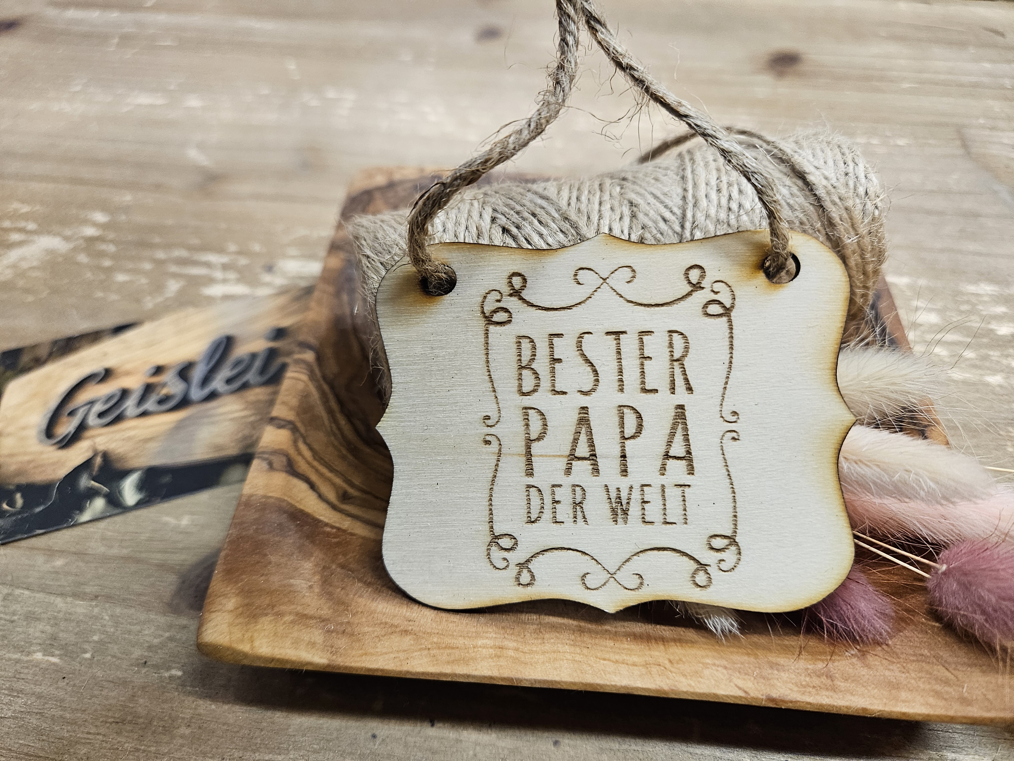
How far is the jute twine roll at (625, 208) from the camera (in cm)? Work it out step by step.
Edge pixels: (361, 283), (885, 224)
Real span ≈ 12.9 cm
Span in pixels = √((885 - 361)² + (283 - 224)²) = 527 px
Focal length ≈ 670 px
Distance = focal length · real span / span in pixels = 670 · 12.9 / 527 = 16.4 cm
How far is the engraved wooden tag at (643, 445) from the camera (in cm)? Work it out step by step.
Edge pixels: (381, 421), (855, 421)
Real span ≈ 9.9 cm
Span in pixels = 855 - 381 = 474 px
Distance = focal length · real span / span in pixels = 670 · 9.9 / 474 = 14.0 cm
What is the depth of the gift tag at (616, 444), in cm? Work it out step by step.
Edge pixels: (378, 423), (854, 420)
Real span ≈ 10.0 cm
Span in pixels = √((854 - 378)² + (423 - 420)²) = 476 px
Distance = focal length · real span / span in pixels = 670 · 10.0 / 476 = 14.1 cm
